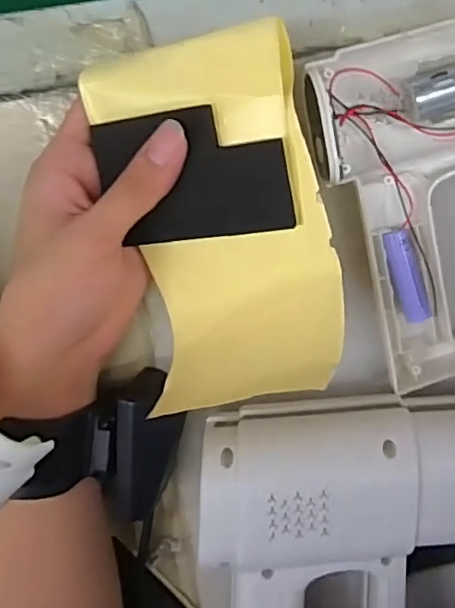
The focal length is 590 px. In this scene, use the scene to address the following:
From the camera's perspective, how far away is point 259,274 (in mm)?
275

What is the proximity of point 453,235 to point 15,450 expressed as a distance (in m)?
0.248

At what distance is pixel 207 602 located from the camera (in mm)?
374

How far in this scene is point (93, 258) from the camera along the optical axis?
269 mm

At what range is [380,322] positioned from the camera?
0.320m

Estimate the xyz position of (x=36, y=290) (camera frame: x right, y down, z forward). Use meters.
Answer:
(-0.083, -0.009, 0.275)

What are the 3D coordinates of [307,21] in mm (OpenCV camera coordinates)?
(44, -157, 303)

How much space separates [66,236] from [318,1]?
0.185m

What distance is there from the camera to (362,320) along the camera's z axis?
1.053 ft

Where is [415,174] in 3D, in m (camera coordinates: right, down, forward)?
(0.102, -0.071, 0.304)

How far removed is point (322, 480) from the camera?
0.286 meters

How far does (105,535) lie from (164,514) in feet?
0.122

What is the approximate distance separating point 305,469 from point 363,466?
0.027 meters

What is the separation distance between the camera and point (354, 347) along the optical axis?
0.323 m

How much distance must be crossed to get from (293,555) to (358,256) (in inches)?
5.77

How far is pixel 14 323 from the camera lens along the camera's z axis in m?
0.281

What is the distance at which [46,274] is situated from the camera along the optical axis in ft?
0.897

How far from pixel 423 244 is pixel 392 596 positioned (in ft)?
0.575
